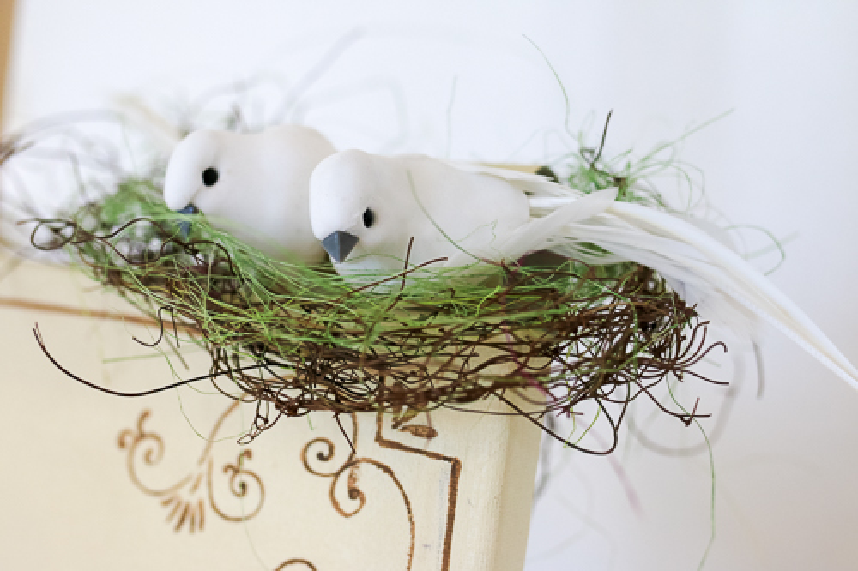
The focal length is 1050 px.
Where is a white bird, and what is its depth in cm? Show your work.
Pixel: (251, 186)
Opposite edges: (170, 156), (308, 208)
Size in pixels = √((308 − 170)² + (208 − 156)²) = 147 px
Physical size ≈ 3.0 cm
Distance = focal length × physical size / size in pixels = 1050 × 3.0 / 147 = 21.4 cm
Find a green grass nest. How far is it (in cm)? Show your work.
Pixel: (388, 321)
Opposite edges: (33, 244), (702, 357)
Size in pixels = √((702 − 33)² + (357 − 244)²) = 678 px
Physical size ≈ 12.9 cm
Distance = focal length × physical size / size in pixels = 1050 × 12.9 / 678 = 20.0 cm
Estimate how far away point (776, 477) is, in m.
0.282
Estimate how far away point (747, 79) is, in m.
0.289
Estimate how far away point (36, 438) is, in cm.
26.0
